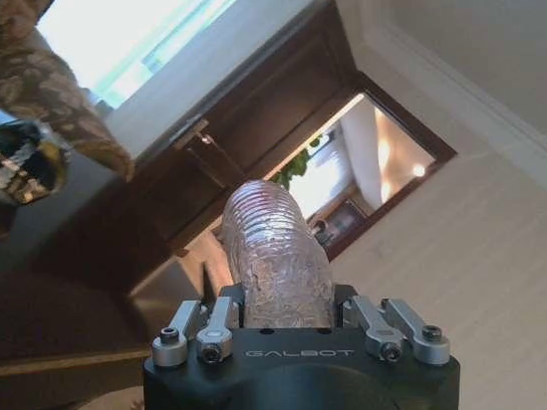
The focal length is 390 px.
Depth order question: does point (9,282) come after point (391,267) going away from the camera? Yes or no?
Answer: No.
I need to know: is point (99,79) nearer the camera than point (203,143) is? Yes or no?
Answer: No.
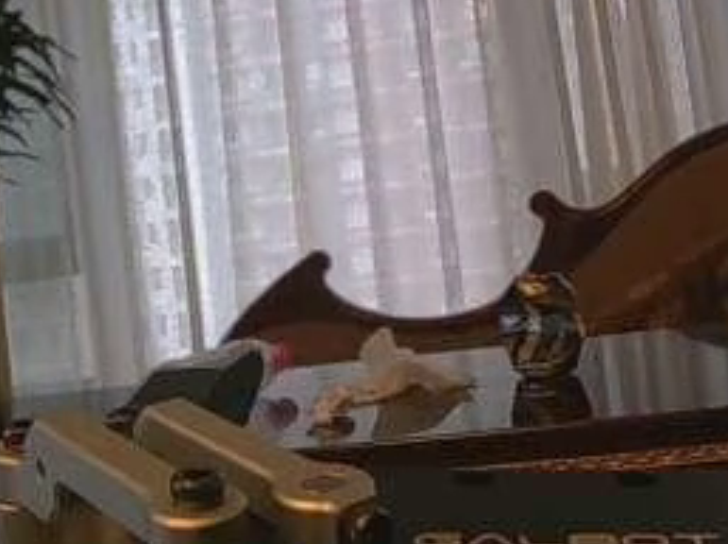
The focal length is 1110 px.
Depth order question: does point (644,270) come after point (327,38) going away from the camera? Yes or no?
Answer: No.
I need to know: is point (194,335) nearer the camera than point (655,446) is? Yes or no?
Answer: No.
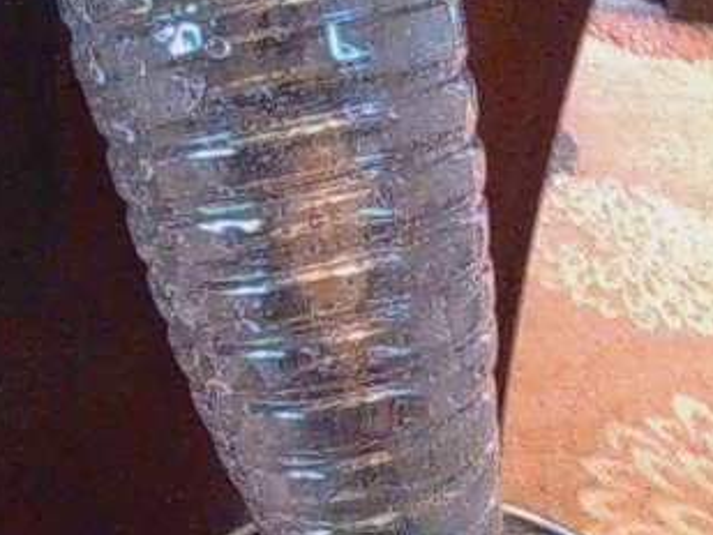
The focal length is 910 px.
Depth order question: does point (656,206) come after point (506,137) going away from the camera? Yes or no?
Answer: Yes.
I need to know: is point (711,492) nearer the camera than point (663,312) is? Yes or no?
Answer: Yes.
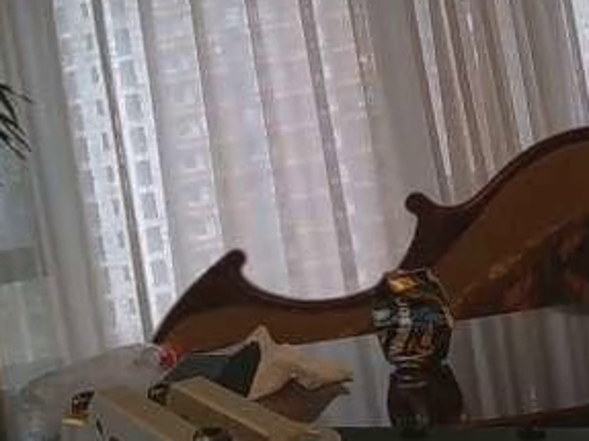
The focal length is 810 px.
Depth order question: does point (456,347) come after point (241,232) going away from the camera? Yes or no?
Answer: No.
